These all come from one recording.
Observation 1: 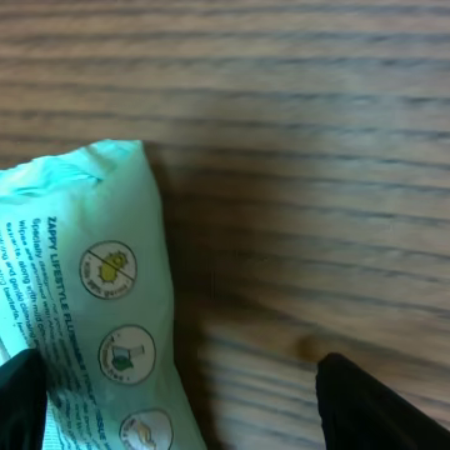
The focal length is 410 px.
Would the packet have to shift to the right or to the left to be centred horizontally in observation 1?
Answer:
right
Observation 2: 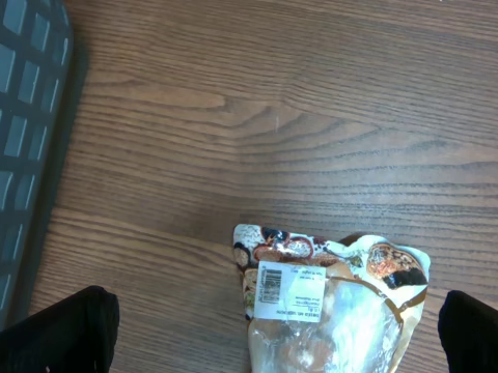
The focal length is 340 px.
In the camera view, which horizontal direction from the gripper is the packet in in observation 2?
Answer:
right
